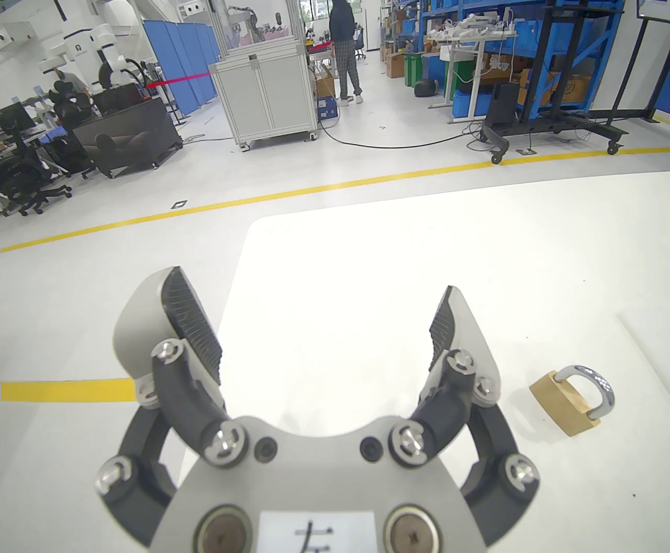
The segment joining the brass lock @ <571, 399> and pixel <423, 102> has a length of 427 cm.
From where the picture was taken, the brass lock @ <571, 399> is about 17 cm away.
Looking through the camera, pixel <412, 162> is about 218 cm away.
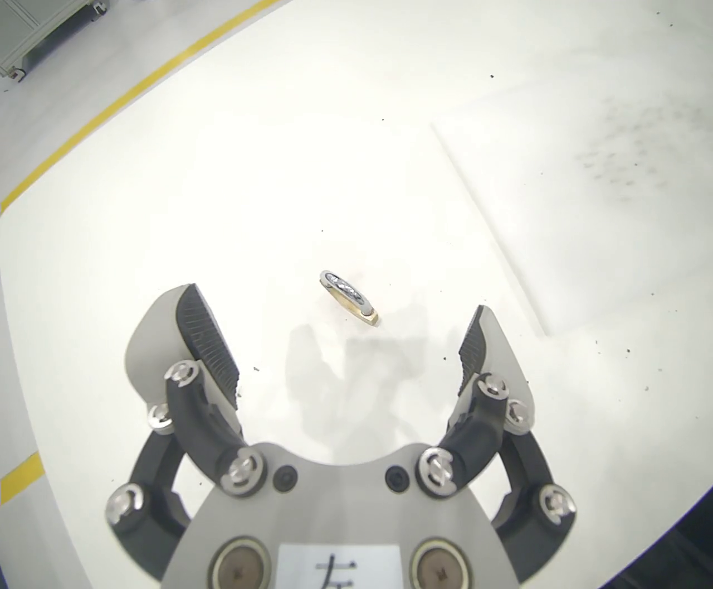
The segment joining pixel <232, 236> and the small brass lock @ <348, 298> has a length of 13 cm.
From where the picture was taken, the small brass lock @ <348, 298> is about 18 cm away.
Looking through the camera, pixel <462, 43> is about 25 cm away.
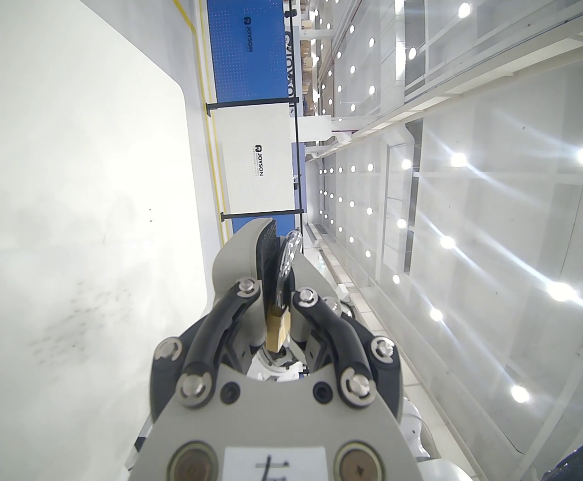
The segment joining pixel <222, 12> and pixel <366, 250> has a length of 772 cm.
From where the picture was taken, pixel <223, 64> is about 269 cm away.
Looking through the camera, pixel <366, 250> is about 849 cm away.
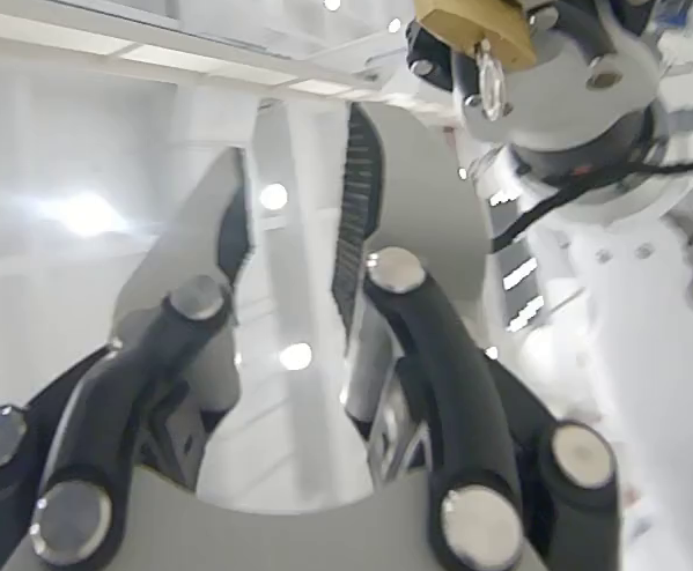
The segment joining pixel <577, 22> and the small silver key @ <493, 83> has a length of 4 cm.
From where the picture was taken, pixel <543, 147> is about 27 cm away.
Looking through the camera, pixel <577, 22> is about 21 cm away.
